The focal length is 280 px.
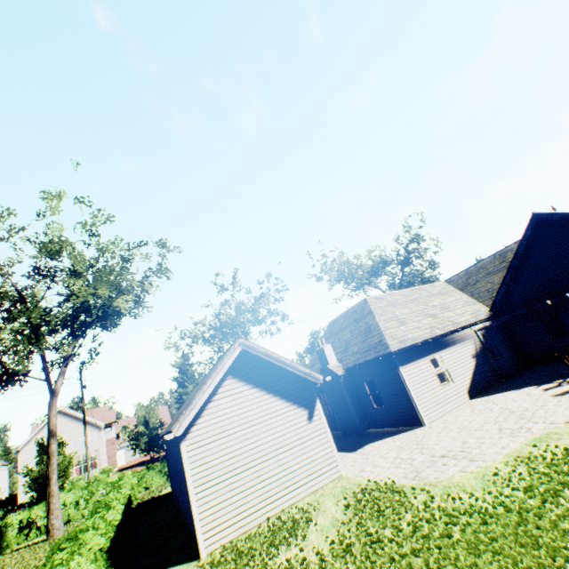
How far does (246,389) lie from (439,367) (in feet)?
35.2

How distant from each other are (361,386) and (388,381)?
7.28 feet

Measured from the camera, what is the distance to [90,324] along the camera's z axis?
25.8 meters

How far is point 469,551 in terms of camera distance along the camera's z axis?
4.66 meters

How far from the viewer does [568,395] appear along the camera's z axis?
1020cm

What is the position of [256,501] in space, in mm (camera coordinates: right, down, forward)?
(-890, 6906, 9039)

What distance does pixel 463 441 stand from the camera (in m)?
9.45

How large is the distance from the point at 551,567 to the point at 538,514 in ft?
4.25

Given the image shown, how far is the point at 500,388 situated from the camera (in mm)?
14648

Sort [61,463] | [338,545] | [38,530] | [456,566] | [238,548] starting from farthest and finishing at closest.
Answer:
[61,463], [38,530], [238,548], [338,545], [456,566]

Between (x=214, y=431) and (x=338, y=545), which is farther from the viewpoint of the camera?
(x=214, y=431)

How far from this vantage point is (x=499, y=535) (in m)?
4.82

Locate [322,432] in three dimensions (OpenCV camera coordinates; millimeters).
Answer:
(1440, 5642, 10844)

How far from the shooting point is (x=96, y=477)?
34.1 m

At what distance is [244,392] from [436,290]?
19.9 meters

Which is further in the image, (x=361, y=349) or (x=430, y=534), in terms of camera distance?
(x=361, y=349)

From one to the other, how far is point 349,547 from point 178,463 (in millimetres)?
7510

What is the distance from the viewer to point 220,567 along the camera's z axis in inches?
274

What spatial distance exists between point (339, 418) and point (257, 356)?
30.6ft

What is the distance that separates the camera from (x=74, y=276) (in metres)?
21.1

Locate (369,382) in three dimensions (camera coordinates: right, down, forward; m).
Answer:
(4.80, 5.55, 16.08)

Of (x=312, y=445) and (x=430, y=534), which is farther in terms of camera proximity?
(x=312, y=445)

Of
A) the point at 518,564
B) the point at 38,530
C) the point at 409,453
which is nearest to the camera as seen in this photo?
the point at 518,564
